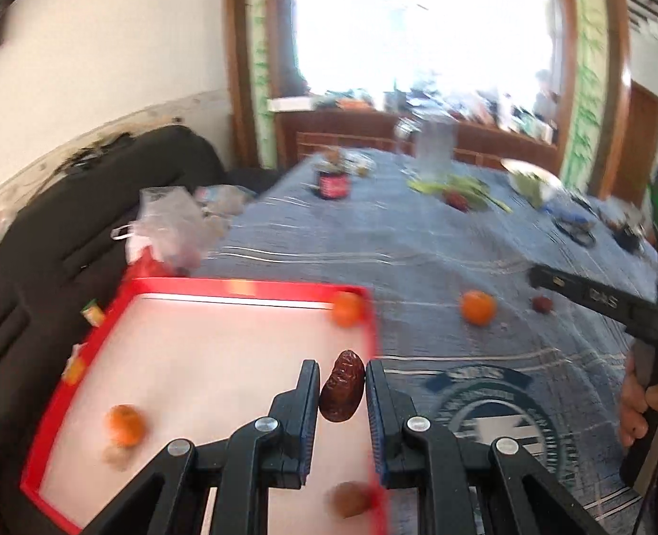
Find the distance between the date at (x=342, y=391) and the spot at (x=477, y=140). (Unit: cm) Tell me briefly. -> 110.1 cm or so.
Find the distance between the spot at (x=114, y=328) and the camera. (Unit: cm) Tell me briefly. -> Estimated at 24.3 cm.
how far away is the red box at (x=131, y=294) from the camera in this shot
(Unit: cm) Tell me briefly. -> That's 27.5 cm.
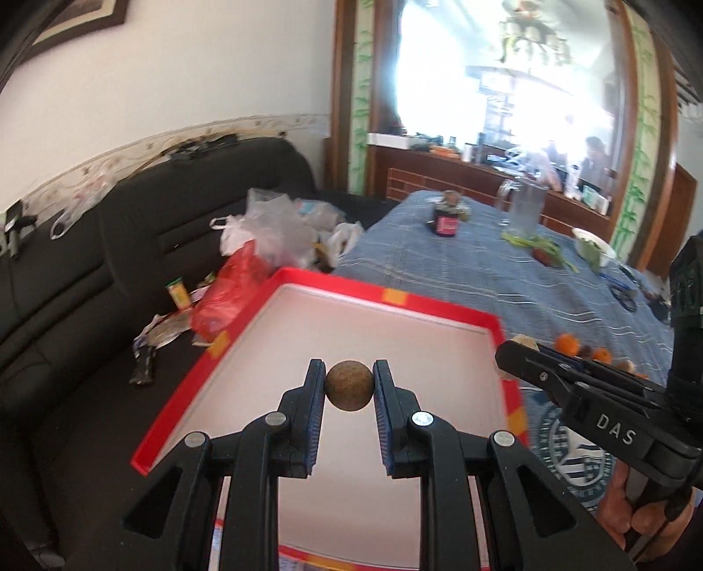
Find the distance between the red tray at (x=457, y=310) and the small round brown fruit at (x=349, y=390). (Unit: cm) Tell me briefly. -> 21.9 cm or so.
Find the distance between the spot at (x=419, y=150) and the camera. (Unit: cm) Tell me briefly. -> Estimated at 108.9 cm.
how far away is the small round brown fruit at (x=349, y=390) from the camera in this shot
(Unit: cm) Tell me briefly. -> That's 10.7 cm.
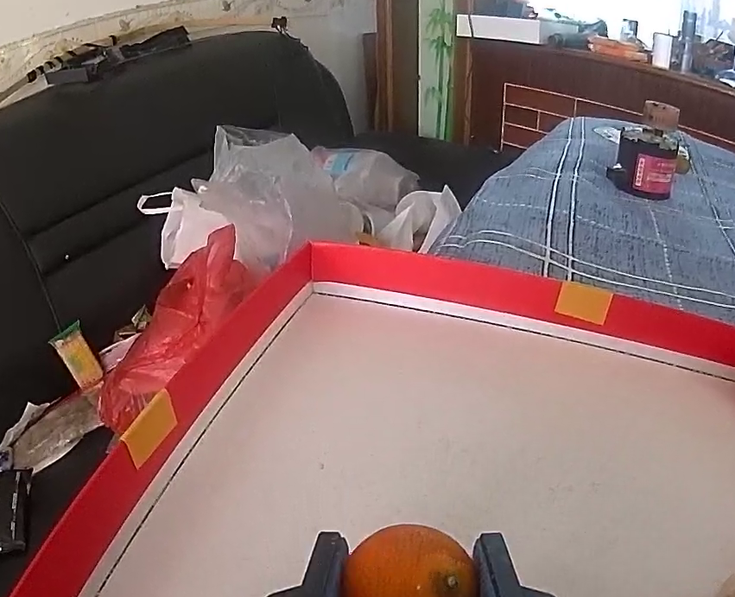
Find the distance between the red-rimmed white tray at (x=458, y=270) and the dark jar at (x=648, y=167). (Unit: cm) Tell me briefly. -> 30.0 cm or so.
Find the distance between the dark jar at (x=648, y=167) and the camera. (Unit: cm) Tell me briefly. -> Estimated at 43.1 cm.
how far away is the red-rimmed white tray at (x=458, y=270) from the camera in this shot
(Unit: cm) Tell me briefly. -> That's 24.8 cm.
